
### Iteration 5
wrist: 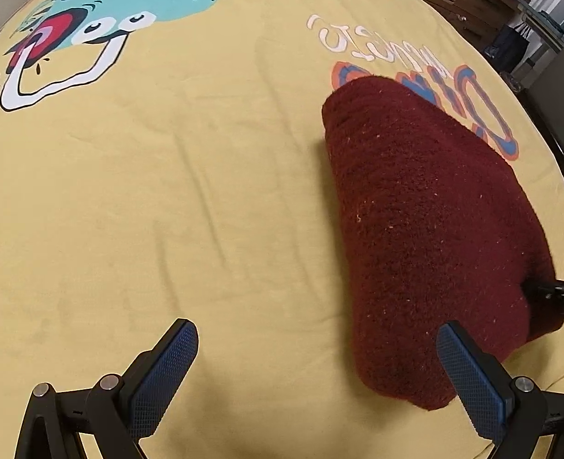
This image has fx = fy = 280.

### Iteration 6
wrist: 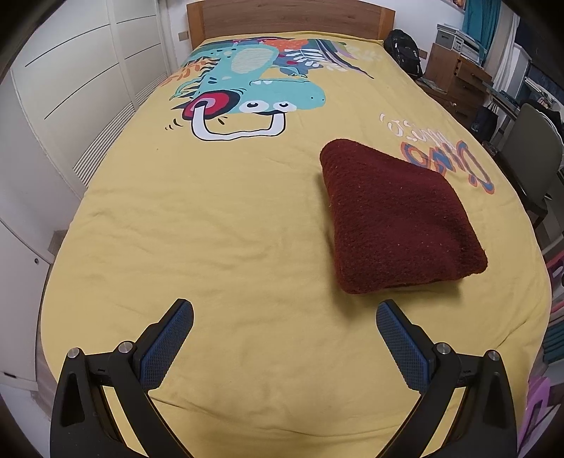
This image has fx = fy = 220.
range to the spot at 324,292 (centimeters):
28.6
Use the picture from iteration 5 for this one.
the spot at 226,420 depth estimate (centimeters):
17.1
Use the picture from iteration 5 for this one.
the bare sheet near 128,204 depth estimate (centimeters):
22.0
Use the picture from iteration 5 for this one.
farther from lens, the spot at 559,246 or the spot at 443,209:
spot at 559,246
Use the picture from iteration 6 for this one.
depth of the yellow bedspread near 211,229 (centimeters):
33.2
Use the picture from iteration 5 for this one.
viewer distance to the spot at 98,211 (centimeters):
21.3
